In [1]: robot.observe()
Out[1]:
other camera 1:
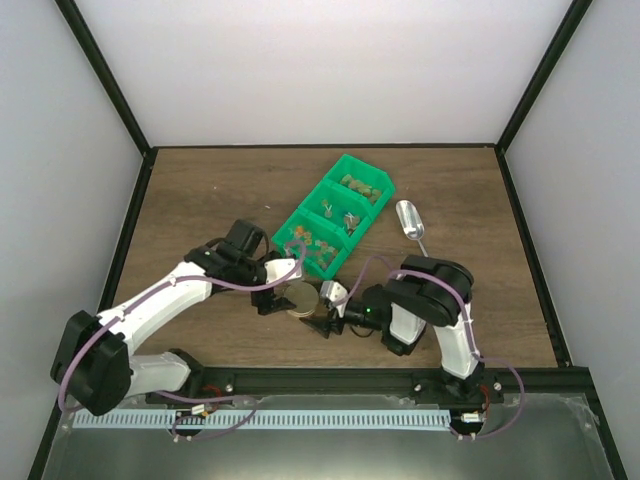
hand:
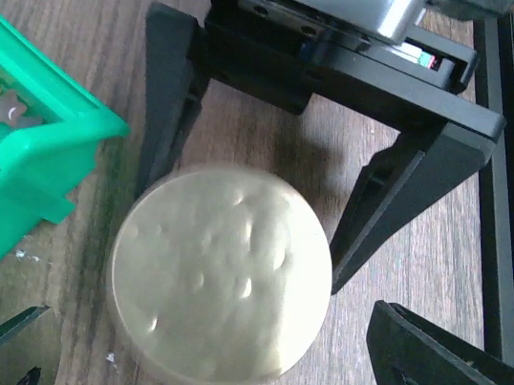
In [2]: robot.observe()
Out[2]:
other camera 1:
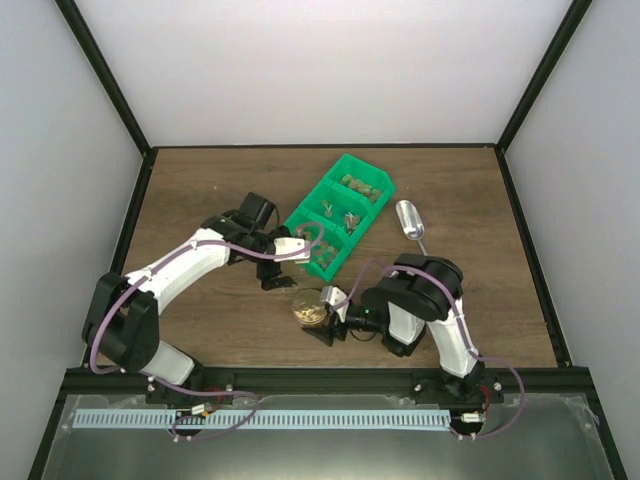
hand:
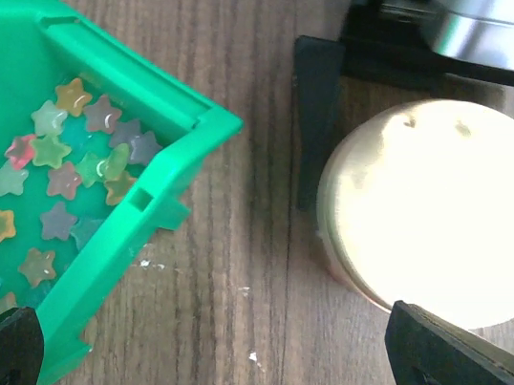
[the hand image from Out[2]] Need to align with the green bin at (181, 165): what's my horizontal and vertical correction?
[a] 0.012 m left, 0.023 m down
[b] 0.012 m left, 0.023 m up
b
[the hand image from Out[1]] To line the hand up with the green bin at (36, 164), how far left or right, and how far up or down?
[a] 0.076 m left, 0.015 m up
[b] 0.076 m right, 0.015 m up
a
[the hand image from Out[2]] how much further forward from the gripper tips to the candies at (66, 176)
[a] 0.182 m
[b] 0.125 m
b
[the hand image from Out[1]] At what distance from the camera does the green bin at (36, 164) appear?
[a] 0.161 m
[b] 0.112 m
a
